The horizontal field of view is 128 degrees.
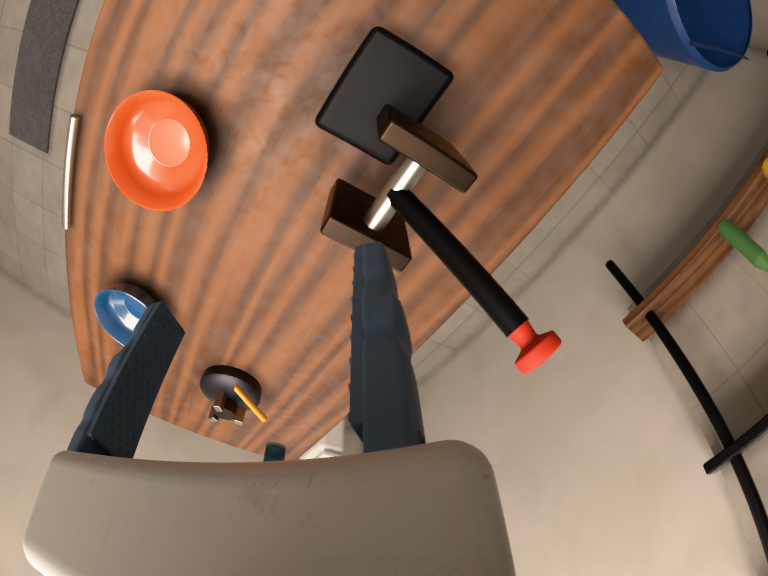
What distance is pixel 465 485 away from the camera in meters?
0.044

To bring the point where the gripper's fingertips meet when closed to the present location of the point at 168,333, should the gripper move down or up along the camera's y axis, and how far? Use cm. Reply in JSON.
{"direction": "down", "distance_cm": 2.9}

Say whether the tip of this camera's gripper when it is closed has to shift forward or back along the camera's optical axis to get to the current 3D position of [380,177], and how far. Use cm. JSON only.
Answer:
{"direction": "forward", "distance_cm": 31.7}

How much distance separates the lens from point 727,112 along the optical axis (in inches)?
30.55

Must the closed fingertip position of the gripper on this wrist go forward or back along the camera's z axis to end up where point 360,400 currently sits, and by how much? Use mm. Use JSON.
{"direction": "back", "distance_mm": 62}

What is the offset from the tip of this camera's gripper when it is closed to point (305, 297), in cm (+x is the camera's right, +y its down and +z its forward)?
(-12.5, 2.4, 44.4)

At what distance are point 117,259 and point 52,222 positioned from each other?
1552mm

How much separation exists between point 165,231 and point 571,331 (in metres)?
1.421

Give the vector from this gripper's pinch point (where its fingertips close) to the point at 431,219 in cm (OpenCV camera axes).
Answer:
(5.3, -5.6, 17.5)

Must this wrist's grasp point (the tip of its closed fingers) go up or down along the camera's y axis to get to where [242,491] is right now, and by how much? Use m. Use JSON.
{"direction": "down", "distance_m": 0.044}

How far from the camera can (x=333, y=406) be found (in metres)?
0.798

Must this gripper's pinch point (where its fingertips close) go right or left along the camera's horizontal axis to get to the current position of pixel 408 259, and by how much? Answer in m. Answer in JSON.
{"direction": "right", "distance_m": 0.035}

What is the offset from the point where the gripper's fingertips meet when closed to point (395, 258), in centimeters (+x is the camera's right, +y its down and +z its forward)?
(2.1, -2.3, 22.1)

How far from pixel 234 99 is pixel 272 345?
45.8 centimetres

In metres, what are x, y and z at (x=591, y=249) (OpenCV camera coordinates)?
(0.926, -0.172, 1.338)

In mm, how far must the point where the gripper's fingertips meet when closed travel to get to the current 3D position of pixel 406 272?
422

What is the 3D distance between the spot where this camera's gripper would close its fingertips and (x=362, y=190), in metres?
0.305

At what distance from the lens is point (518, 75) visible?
363 mm

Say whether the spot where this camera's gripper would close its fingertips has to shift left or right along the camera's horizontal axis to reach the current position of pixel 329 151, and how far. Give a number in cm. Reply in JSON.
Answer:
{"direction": "left", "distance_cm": 6.3}

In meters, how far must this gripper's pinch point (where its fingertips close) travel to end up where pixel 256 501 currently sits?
0.099
